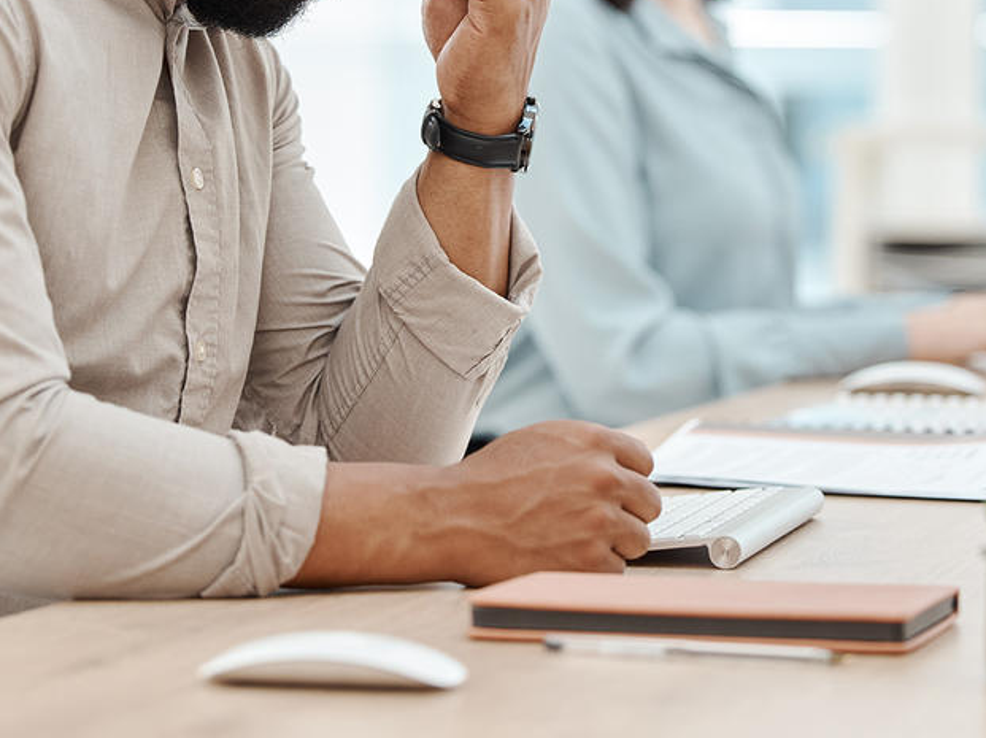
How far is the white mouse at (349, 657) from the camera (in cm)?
224.7
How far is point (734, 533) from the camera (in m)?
2.613
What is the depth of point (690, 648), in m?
2.308
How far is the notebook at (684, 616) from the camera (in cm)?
233.5
